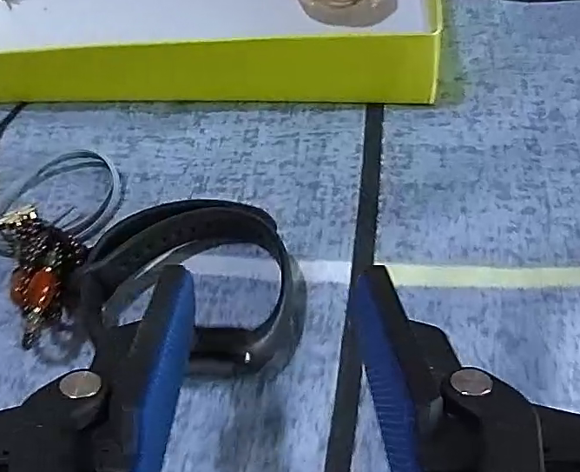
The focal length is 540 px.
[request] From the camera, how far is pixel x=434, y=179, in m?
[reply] I'd estimate 0.177 m.
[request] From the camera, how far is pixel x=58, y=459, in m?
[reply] I'd estimate 0.064 m.
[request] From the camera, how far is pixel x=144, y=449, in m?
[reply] I'd estimate 0.074 m.
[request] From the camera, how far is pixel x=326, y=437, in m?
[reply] I'd estimate 0.136 m.
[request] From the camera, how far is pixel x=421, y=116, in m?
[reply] I'd estimate 0.193 m.
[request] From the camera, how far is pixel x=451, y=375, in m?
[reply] I'd estimate 0.084 m.
